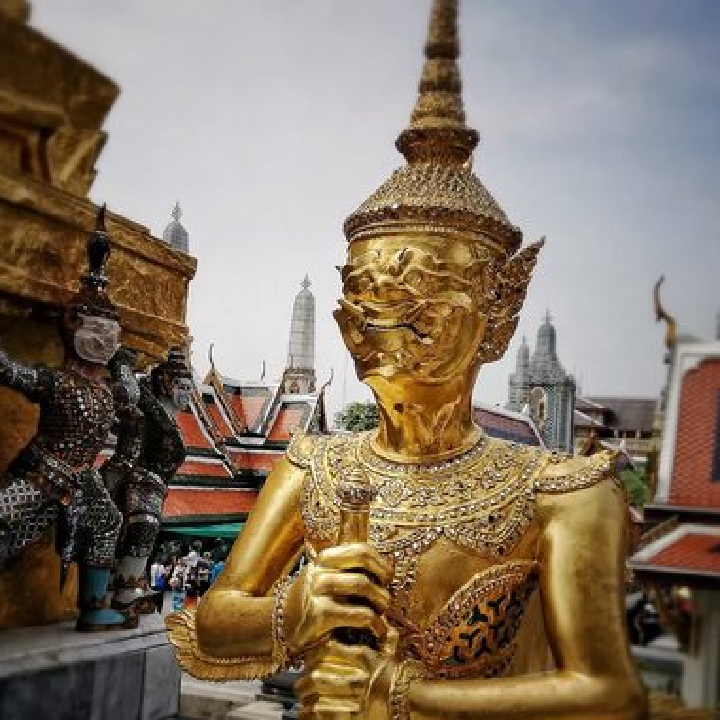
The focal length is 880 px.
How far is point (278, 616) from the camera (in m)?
1.11
